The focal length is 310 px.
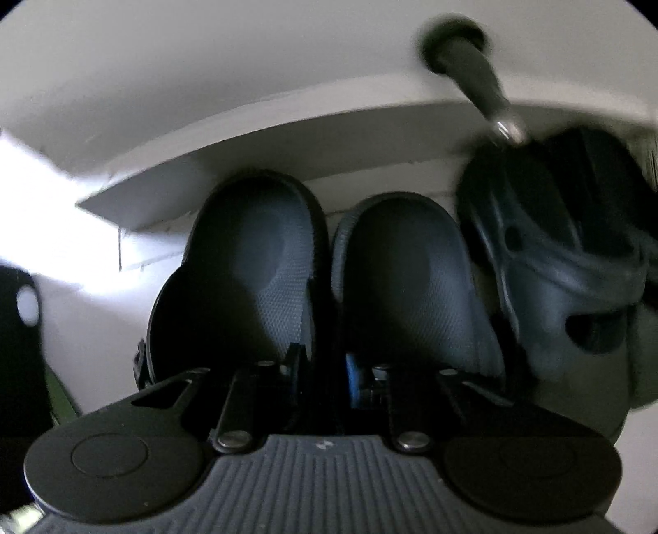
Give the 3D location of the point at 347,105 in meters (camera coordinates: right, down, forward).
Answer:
(0.010, -0.096, 0.150)

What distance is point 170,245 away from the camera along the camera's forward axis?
224 mm

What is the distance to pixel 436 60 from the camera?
4.75 inches

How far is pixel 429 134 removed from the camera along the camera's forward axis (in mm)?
189

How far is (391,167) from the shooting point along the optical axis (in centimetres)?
23.0

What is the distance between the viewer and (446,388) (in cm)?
7.7

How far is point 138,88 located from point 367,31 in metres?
0.12

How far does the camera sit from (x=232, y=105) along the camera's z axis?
0.14 m

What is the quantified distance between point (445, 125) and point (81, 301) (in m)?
0.34

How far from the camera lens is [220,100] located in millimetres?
137

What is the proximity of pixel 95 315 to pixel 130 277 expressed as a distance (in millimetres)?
55

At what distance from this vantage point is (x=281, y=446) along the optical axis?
5.5 cm

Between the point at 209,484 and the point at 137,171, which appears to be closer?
the point at 209,484

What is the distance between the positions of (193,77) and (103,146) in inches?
2.88

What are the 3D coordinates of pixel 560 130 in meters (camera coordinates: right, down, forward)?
(0.199, -0.129, 0.184)

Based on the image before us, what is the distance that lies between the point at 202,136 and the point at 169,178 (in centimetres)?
4.1

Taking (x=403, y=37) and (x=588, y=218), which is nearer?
(x=403, y=37)

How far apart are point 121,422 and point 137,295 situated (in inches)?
7.95

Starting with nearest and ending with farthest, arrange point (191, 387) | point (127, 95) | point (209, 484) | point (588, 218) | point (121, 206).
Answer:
point (209, 484) < point (191, 387) < point (127, 95) < point (588, 218) < point (121, 206)

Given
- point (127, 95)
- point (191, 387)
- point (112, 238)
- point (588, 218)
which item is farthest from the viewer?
point (112, 238)

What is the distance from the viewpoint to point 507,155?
0.557ft

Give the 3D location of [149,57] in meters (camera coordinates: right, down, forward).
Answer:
(-0.081, -0.100, 0.092)

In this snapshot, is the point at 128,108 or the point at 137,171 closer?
the point at 128,108
